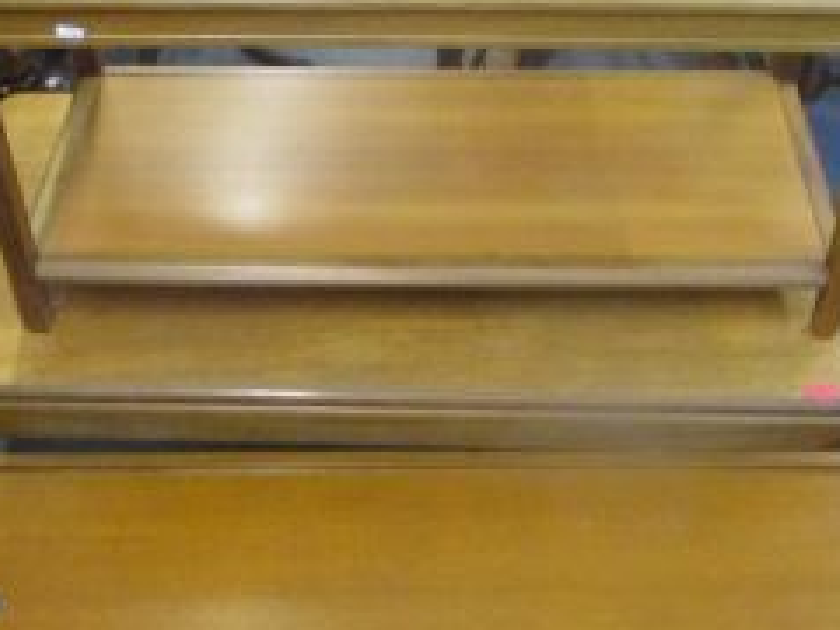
- the small wooden shelf at (x=428, y=183) maximum length (metres): 0.81
- camera range to the small wooden shelf at (x=428, y=183) (metres): 1.86
